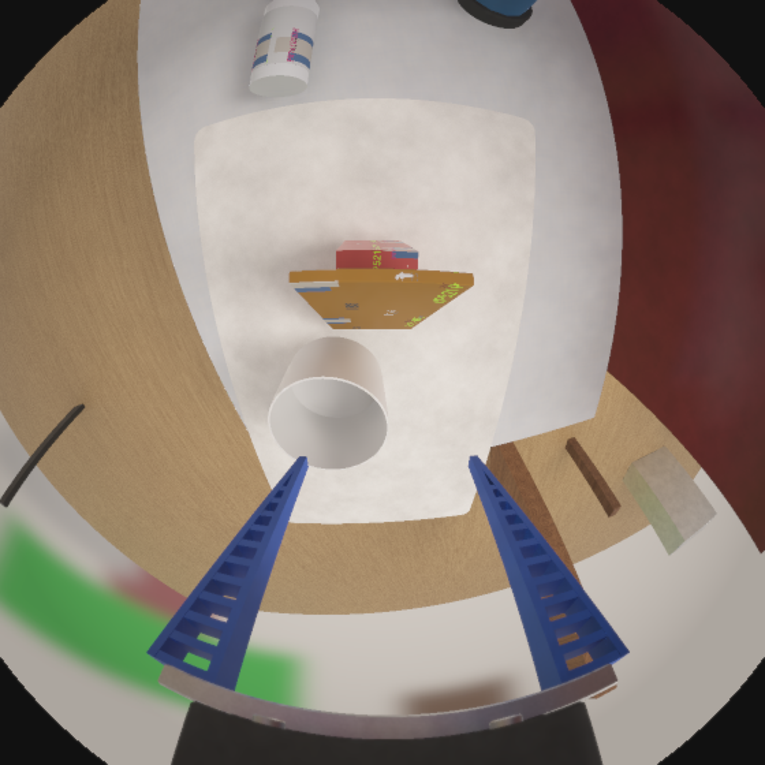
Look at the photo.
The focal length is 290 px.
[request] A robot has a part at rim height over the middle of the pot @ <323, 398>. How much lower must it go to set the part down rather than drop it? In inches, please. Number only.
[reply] 3.6
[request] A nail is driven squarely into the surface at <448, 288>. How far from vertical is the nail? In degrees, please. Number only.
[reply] 60
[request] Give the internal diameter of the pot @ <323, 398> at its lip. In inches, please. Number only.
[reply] 4.7
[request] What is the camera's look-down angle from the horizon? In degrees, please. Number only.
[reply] 58
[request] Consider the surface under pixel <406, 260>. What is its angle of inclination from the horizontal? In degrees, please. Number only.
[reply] 0
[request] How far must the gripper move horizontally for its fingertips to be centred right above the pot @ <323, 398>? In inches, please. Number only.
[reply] 4.3
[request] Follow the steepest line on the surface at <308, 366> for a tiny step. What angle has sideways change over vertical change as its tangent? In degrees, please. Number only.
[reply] 1
